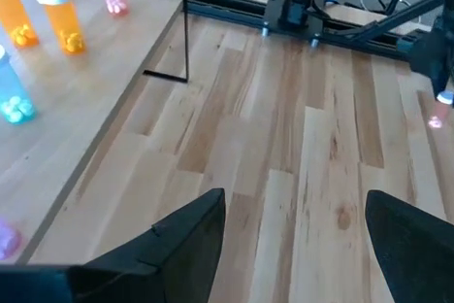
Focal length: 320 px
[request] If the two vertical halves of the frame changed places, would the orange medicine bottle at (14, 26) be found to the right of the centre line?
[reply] Yes.
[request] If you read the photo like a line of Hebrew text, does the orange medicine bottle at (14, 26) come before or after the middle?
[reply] After.
